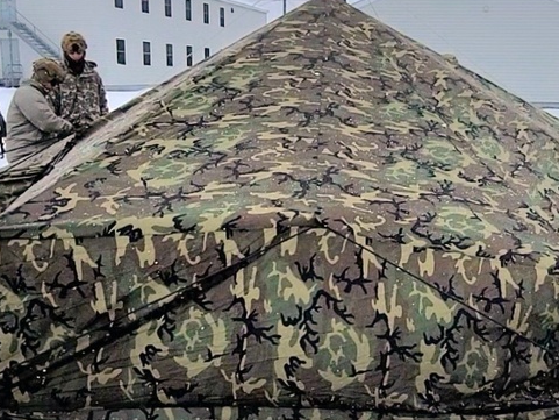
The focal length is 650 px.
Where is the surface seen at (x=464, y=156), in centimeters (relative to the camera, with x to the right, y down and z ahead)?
(98, -29, 359)

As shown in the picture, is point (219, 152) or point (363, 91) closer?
point (219, 152)

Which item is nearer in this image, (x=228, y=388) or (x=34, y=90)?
(x=228, y=388)

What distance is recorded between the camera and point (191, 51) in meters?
26.3

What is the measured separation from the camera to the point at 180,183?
303 cm

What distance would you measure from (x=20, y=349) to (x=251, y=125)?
1597 mm

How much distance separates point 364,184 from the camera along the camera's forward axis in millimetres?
3145

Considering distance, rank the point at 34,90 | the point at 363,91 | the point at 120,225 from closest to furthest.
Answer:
1. the point at 120,225
2. the point at 363,91
3. the point at 34,90

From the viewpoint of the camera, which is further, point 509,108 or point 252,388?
point 509,108

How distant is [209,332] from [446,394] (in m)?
1.09

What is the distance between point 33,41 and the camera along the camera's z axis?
70.5 ft

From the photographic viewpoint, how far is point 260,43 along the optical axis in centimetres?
400

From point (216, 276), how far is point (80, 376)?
30.3 inches

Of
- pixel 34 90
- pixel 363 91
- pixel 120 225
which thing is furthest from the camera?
pixel 34 90

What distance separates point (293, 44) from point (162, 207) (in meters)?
1.63

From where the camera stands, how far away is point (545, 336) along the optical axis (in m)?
3.09

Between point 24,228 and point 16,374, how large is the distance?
0.67 meters

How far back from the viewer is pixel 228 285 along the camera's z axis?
285cm

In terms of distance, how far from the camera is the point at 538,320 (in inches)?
120

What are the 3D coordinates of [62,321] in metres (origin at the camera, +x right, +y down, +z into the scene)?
(-0.98, 0.50, 2.85)

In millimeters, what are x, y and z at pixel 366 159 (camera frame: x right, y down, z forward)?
(434, -257, 3345)

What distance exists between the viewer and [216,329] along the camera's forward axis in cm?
288

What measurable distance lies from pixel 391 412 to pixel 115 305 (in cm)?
130
